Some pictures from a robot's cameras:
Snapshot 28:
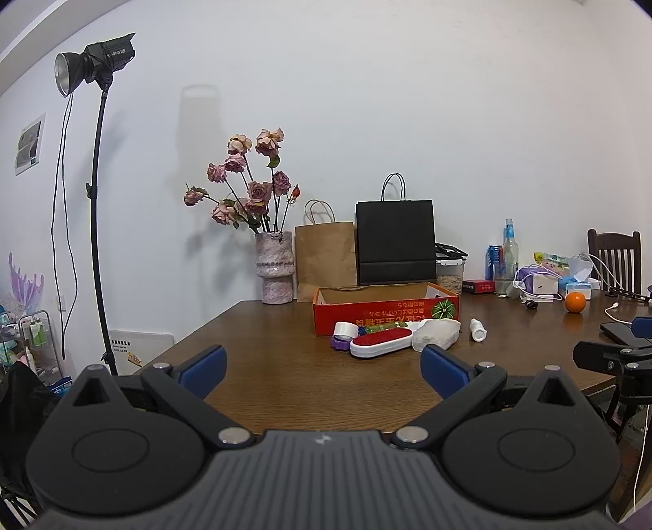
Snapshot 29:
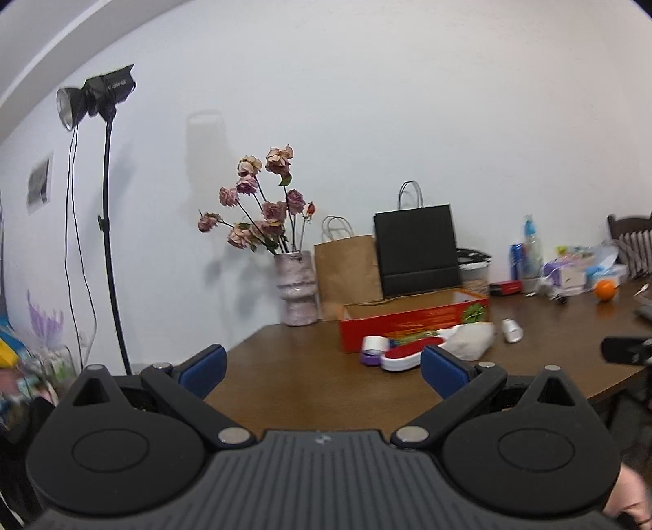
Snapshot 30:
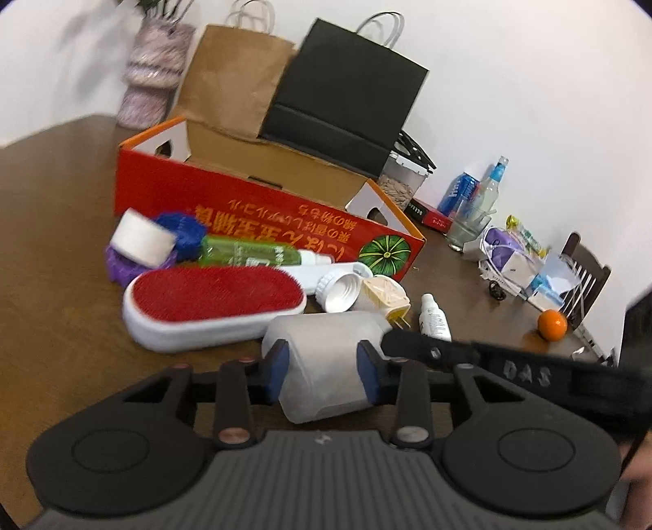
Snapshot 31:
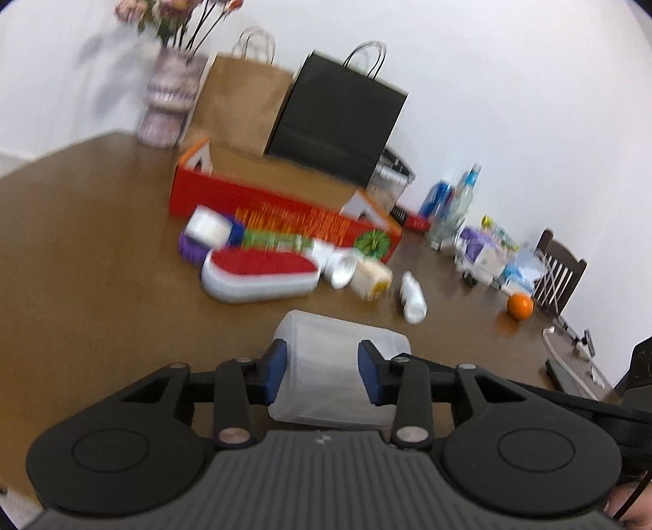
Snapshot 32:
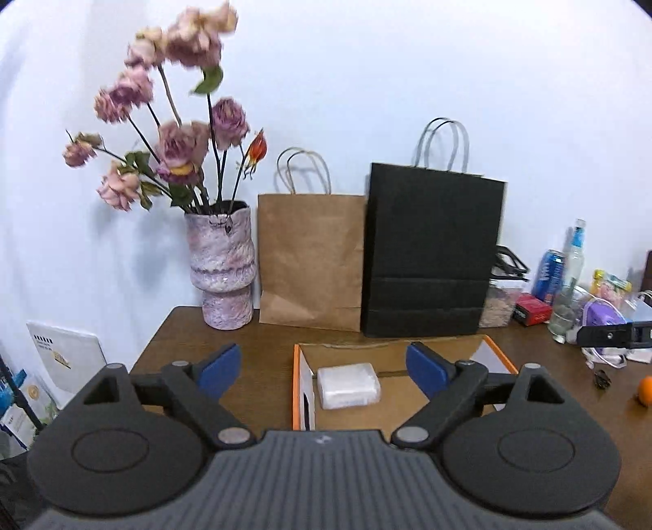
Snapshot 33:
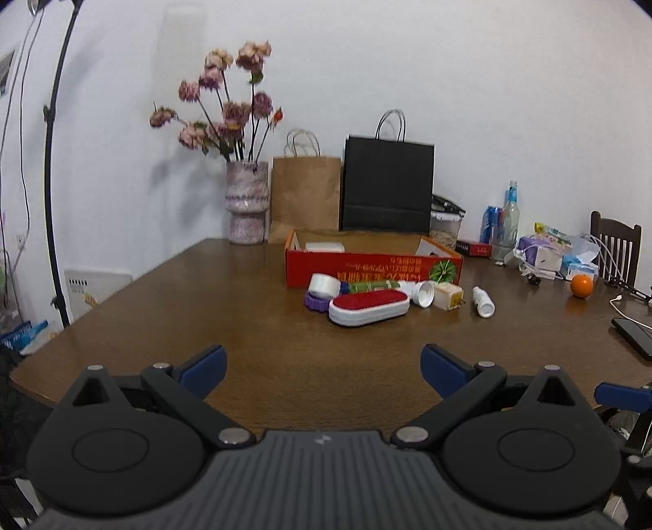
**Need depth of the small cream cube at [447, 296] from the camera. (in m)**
0.472 metres

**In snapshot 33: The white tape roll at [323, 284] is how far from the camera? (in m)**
0.442 metres

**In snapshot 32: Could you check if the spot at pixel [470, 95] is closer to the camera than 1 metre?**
yes

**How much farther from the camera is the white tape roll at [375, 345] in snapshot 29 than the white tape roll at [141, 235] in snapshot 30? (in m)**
0.340 metres

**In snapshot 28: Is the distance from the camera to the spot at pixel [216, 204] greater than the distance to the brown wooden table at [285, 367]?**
yes

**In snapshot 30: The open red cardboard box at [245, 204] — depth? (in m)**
0.268 metres

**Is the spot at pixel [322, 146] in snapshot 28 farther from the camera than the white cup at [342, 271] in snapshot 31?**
yes

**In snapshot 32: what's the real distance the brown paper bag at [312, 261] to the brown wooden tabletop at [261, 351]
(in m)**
0.197 metres

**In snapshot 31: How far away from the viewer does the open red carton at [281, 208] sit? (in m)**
0.385 metres

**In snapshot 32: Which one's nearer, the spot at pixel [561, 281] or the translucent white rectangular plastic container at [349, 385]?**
the translucent white rectangular plastic container at [349, 385]

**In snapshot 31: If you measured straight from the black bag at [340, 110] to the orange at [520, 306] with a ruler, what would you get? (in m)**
0.604 metres

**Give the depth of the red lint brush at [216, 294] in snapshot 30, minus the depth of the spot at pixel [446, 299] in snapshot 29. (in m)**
-0.634 metres

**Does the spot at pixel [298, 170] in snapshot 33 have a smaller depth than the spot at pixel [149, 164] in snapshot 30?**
no

